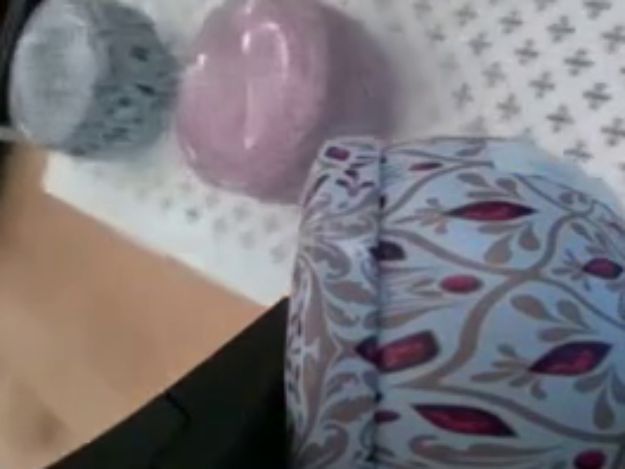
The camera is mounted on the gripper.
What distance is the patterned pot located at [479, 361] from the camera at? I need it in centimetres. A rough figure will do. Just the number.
7
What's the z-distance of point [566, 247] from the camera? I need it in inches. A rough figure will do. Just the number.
3
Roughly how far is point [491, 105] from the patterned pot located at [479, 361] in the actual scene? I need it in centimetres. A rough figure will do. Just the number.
15
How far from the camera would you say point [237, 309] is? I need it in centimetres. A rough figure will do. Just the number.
49
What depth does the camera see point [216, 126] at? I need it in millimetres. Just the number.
223
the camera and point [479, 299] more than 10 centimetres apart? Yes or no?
no
